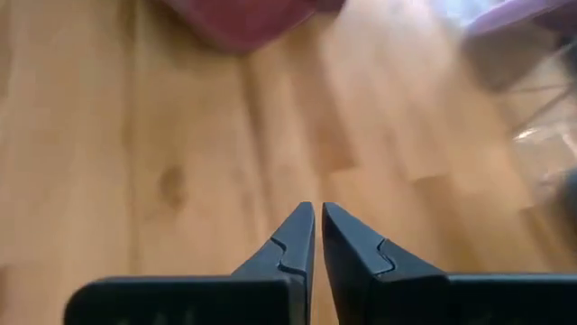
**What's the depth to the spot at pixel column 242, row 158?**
About 24.2 cm.

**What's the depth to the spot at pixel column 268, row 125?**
About 25.8 cm.

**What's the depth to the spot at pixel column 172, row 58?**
About 27.2 cm.

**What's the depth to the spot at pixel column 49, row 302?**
About 18.1 cm.

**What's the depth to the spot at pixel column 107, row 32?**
About 27.4 cm.

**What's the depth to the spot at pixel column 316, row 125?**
About 26.7 cm.

